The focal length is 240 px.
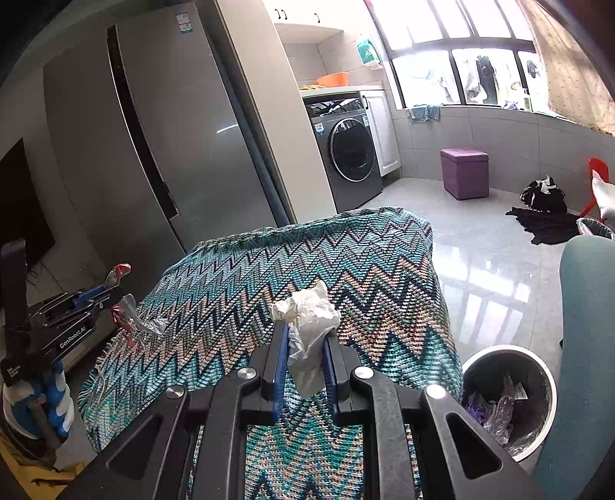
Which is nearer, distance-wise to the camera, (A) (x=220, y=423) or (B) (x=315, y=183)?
(A) (x=220, y=423)

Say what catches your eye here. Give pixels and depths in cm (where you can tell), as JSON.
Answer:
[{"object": "zigzag blanket", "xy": [384, 277], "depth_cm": 31.6}, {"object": "white tissue", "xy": [308, 323], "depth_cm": 11.6}, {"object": "bin", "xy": [511, 400]}]

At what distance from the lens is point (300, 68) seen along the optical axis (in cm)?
173.1

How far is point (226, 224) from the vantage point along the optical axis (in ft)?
3.745

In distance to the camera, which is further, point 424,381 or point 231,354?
point 231,354

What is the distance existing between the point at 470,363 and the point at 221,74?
4.823 feet

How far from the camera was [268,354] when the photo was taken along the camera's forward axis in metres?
0.090

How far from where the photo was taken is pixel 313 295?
0.440 ft

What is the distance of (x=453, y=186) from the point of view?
1.425 meters

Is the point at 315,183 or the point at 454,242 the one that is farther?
the point at 315,183

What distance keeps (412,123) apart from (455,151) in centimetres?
57.5

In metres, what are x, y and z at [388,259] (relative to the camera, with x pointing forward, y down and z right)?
(0.346, -0.013, 0.129)

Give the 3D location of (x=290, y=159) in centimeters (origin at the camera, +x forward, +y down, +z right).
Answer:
(119.7, -59.1, -7.2)

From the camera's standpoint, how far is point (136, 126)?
0.713m

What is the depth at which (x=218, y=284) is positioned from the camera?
0.440 meters

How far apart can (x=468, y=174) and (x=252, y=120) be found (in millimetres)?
1442

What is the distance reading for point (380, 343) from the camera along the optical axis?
9.17 inches

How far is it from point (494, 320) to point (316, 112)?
1.490 meters
